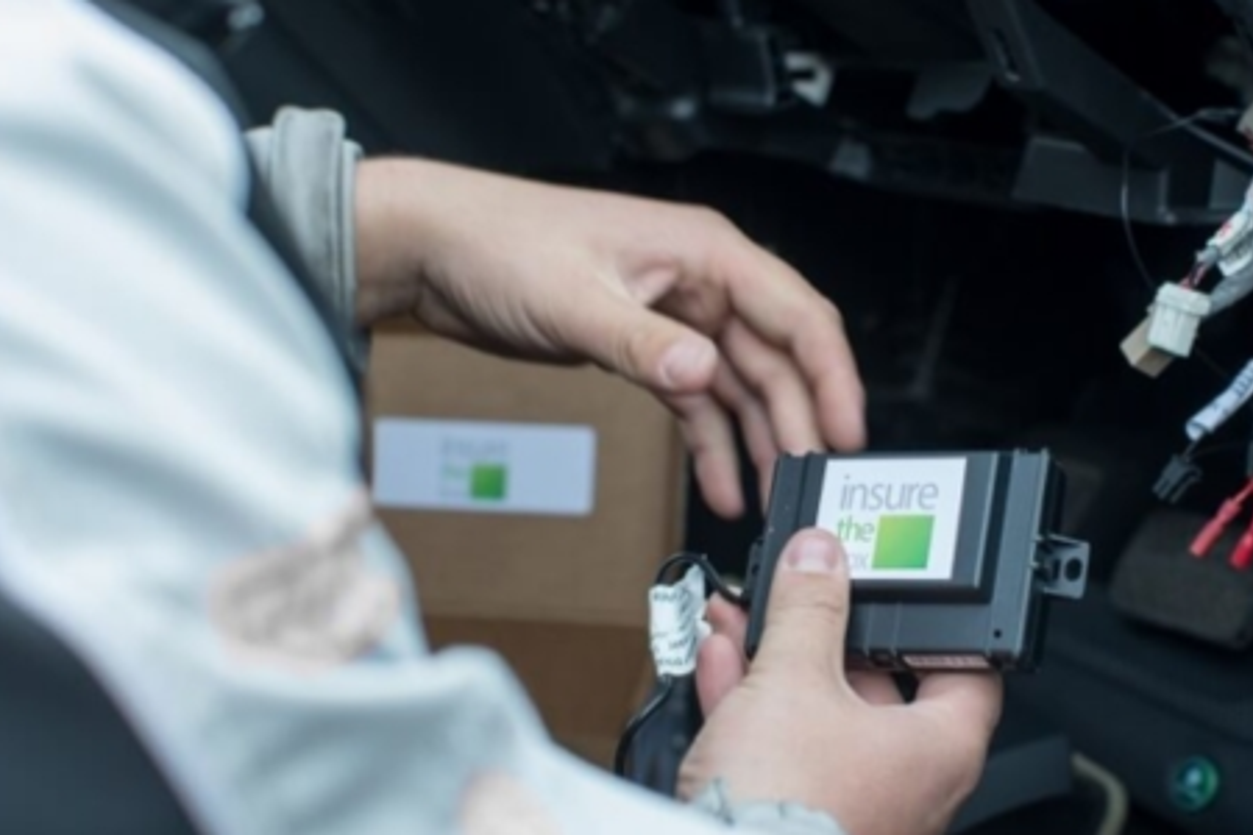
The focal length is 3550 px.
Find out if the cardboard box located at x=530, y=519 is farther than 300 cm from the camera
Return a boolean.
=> false
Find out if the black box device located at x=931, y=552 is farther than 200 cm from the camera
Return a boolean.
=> false
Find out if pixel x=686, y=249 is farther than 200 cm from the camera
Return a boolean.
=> false
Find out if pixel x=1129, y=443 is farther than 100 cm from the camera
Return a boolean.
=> true
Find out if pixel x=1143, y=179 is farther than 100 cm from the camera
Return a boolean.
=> true
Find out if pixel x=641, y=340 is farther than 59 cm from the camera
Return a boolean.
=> true
